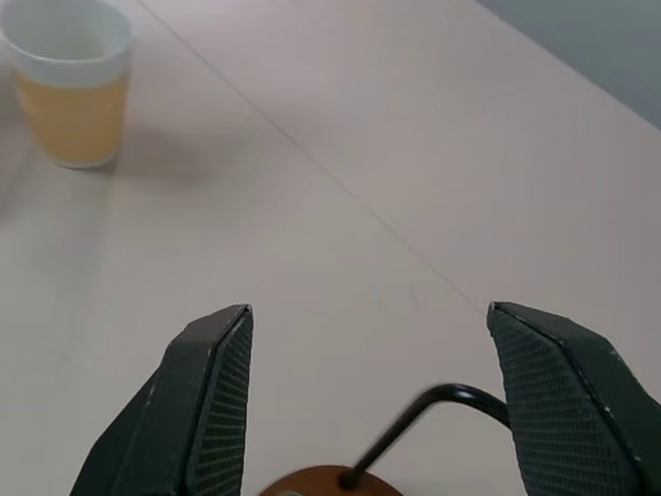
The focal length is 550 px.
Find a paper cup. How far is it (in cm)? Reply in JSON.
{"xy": [68, 39], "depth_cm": 32.4}
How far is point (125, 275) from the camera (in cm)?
29.6
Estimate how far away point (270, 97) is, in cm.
41.2
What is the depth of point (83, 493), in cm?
6.2
